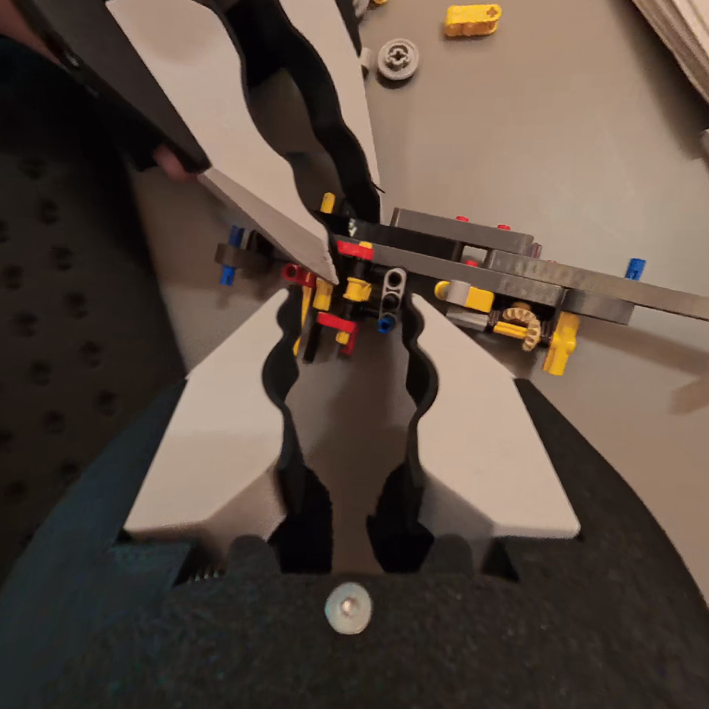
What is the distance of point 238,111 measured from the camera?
0.368 feet

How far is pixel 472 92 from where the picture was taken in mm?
171

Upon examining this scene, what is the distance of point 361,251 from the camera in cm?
14.4

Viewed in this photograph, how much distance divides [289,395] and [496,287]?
0.322ft

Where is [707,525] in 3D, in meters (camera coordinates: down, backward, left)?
(0.068, -0.161, -0.143)

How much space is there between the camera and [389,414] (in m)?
0.173

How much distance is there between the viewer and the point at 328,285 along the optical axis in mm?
163

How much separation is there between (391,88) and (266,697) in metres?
0.208

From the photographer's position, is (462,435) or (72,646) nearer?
(72,646)

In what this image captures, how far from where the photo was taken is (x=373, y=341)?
0.174 m

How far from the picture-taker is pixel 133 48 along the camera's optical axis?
0.307ft

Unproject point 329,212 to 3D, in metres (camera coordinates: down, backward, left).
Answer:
(-0.061, -0.165, 0.011)

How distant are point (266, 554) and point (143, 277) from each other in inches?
6.09

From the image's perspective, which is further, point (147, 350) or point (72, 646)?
point (147, 350)

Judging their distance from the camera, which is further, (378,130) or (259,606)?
(378,130)

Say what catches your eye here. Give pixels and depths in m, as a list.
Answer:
- light grey connector (394, 283): 0.146 m
- dark perforated seat (16, 275): 0.165 m
- assembly (521, 280): 0.146 m

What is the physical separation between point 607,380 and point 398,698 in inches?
6.31

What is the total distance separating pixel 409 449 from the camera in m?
0.077
